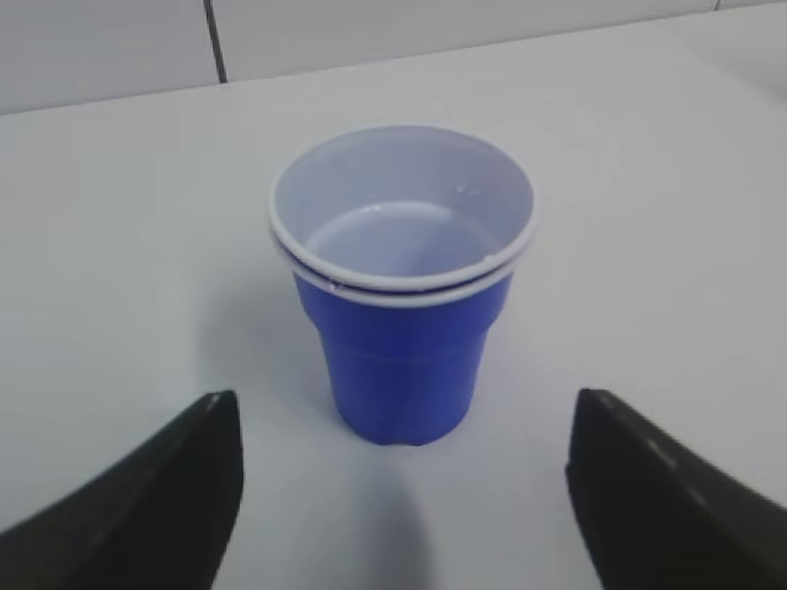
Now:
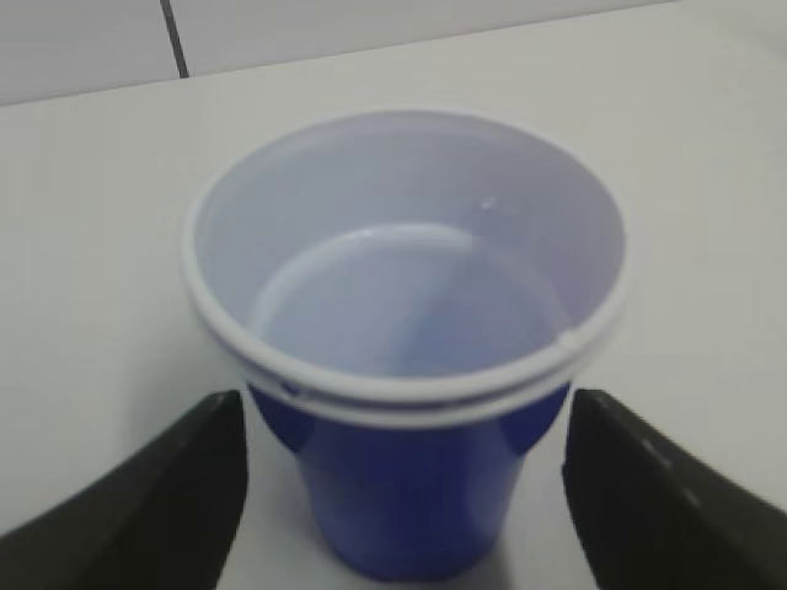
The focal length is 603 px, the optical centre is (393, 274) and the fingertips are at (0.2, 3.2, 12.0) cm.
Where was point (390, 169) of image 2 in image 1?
[395, 164]
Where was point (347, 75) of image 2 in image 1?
[360, 84]
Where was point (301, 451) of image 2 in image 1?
[331, 333]
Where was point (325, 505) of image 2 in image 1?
[344, 377]
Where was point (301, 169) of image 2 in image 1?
[336, 164]
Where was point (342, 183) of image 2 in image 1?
[362, 174]
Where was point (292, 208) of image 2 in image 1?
[328, 189]
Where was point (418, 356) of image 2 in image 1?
[408, 273]
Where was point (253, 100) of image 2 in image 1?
[282, 103]
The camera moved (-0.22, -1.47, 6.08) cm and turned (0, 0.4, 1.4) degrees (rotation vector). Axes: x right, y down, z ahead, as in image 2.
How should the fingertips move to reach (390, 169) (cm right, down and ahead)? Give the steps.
Match in image 1: (395, 164)
Lens distortion: small
With the camera's turn undone = (395, 164) rotated by (0, -0.4, -1.4) degrees = (388, 164)
Parallax in y = 164 - 169 = -5 px, too small to triangulate
Depth by eye: about 12.9 cm
Right of the camera = (x - centre x) * depth / focal length = (390 - 393) * 12.9 / 603 = -0.1 cm
Down from the camera = (y - centre y) * depth / focal length = (169 - 274) * 12.9 / 603 = -2.2 cm
Offset = (right, down, depth) - fingertips = (-0.1, -2.2, 12.9) - (0.2, 3.2, 12.0) = (-0.3, -5.4, 0.9) cm
Between the fingers? no
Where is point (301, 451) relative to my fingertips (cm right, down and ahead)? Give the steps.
Match in image 1: (331, 333)
Lens distortion: small
With the camera's turn undone = (331, 333) rotated by (0, -0.4, -1.4) degrees = (328, 335)
Parallax in y = 335 - 451 = -116 px
Pixels from centre = 335 - 274 = 61 px
Depth = (focal length * move down - pixels from centre * move ahead) / parallax = (603 * (-1.47) - 61 * 6.08) / (-116) = (-886.41 - 370.88) / (-116) = -1257.29 / (-116) = 10.8 cm
Right of the camera = (x - centre x) * depth / focal length = (301 - 393) * 10.8 / 603 = -1.6 cm
Down from the camera = (y - centre y) * depth / focal length = (451 - 274) * 10.8 / 603 = 3.2 cm
Offset = (right, down, depth) - fingertips = (-1.6, 3.2, 10.8) - (0.2, 3.2, 12.0) = (-1.8, 0.0, -1.2) cm
Between the fingers? yes
